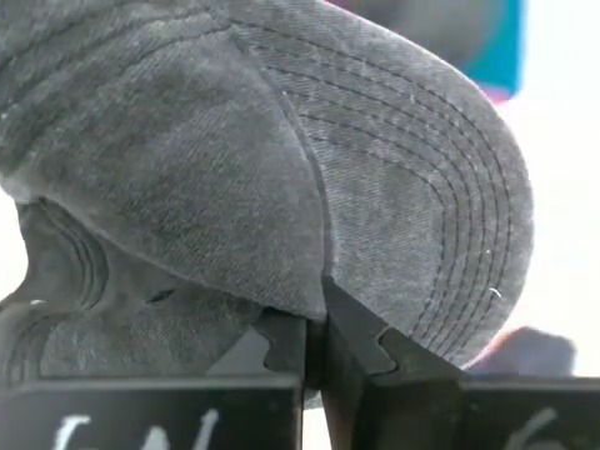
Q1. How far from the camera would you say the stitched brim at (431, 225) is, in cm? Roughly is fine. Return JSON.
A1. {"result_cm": 13}

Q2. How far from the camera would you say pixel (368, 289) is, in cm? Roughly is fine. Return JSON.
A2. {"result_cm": 12}

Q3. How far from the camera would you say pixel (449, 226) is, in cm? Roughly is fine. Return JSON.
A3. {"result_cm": 13}

